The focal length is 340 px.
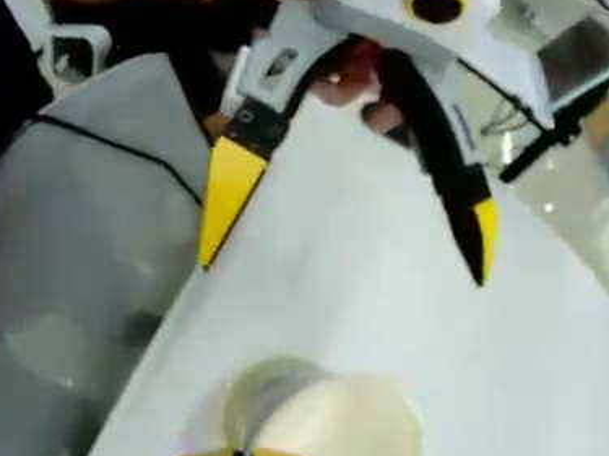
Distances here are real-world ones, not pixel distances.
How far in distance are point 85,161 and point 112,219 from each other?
2.07 inches

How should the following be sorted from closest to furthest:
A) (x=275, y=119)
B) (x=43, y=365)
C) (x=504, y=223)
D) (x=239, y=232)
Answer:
(x=275, y=119), (x=43, y=365), (x=239, y=232), (x=504, y=223)

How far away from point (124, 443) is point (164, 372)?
7.0 centimetres

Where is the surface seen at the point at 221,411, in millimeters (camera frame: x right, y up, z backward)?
(-63, -145, -240)

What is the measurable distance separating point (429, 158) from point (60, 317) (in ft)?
0.883

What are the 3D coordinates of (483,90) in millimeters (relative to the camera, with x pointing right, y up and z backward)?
(272, 216, -439)

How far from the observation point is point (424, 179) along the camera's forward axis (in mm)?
450

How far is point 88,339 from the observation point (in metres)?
0.222

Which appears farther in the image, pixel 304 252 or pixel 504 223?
pixel 504 223

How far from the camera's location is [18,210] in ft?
0.534

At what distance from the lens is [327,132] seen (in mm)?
436

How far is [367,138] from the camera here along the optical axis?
0.454m

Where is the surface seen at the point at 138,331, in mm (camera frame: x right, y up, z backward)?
(-142, -87, -263)

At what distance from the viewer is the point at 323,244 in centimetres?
34.7

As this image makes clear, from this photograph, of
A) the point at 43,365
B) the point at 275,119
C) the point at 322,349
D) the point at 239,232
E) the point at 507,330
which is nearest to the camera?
the point at 275,119

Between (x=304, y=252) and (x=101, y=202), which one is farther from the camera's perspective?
(x=304, y=252)

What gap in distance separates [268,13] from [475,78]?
1.325 ft

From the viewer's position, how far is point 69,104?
0.178 metres

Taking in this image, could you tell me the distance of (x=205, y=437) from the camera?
226mm

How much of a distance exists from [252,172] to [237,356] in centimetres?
19.0

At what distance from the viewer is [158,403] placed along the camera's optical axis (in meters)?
0.227

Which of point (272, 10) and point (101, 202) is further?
point (101, 202)

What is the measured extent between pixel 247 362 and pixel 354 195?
0.221 m
